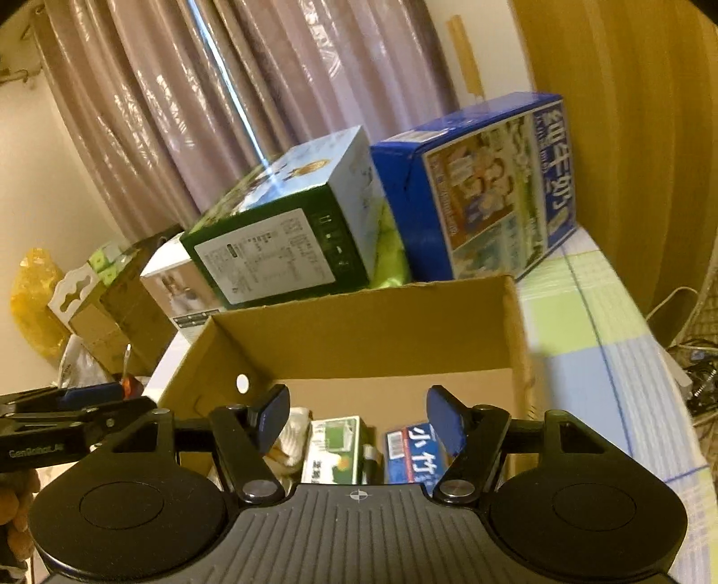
Operator: depth of the spot at pixel (637,222)
(in centimetres) Format: JSON
Robot: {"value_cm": 46.9}
Operator: For the spot at pixel (309,47) and the spot at pixel (208,140), whose distance to the camera is larger? Format: JSON
Robot: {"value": "spot at pixel (208,140)"}
Operator: Could you tell me how far apart the spot at pixel (564,324) and the spot at pixel (208,140) really are? (in centimetres) Format: JSON
Robot: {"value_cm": 149.3}
Operator: Who's closer to the camera, the spot at pixel (141,126) or the spot at pixel (564,324)? Format: JSON
Robot: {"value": "spot at pixel (564,324)"}
Operator: Estimate, in the real 3D scene, the distance from the spot at pixel (141,126) to the spot at pixel (637,222). (in centimetres) Format: JSON
Robot: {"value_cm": 182.7}
